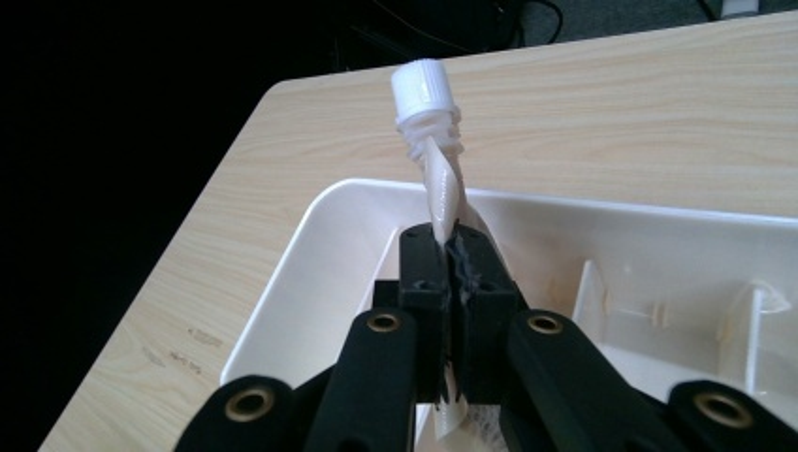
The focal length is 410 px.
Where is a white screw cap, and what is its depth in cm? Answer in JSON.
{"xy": [420, 80], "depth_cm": 10.0}
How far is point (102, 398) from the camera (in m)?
0.377
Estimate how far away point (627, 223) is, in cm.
14.9
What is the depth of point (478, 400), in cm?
7.9
